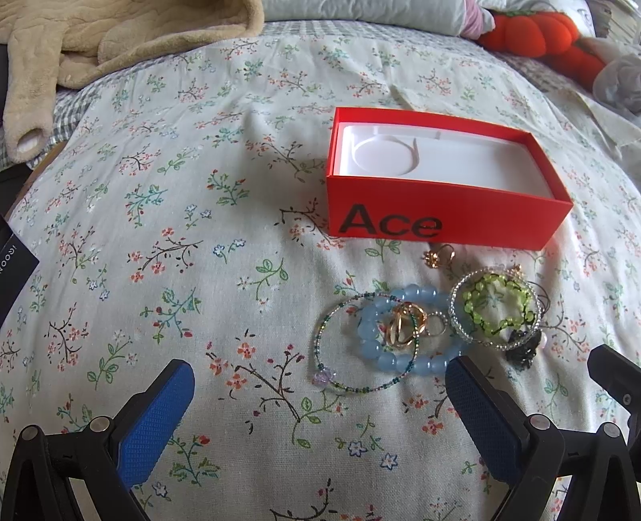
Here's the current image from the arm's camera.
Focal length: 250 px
Looking through the camera, the open red box @ x=448, y=213 is about 17.9 cm away.
Looking through the camera, the point at x=557, y=220 is about 16.3 cm away.
Looking through the camera, the point at x=335, y=192 is about 17.8 cm away.
Looking through the camera, the point at x=516, y=340 is about 14.9 cm away.
Looking through the camera, the point at x=345, y=411 is about 14.6 cm away.
Looking through the camera, the point at x=154, y=104 is about 38.4 cm away.
The z-distance from the camera to the point at x=524, y=154 is 19.8 cm.
The z-distance from the camera to the point at x=478, y=197 is 16.3 cm.
